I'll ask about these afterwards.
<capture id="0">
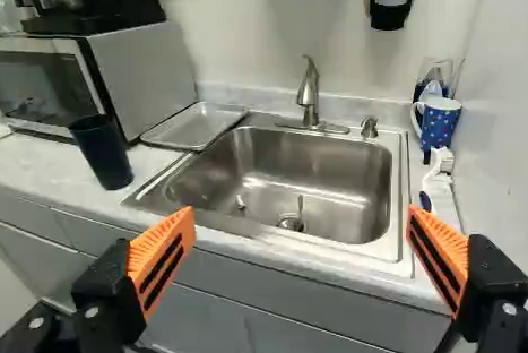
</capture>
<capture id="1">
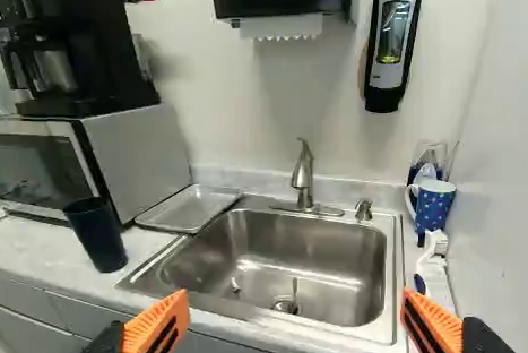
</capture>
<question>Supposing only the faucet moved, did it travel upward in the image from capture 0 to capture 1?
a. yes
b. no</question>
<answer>b.</answer>
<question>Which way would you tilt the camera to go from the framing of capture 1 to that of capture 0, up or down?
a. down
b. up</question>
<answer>a.</answer>
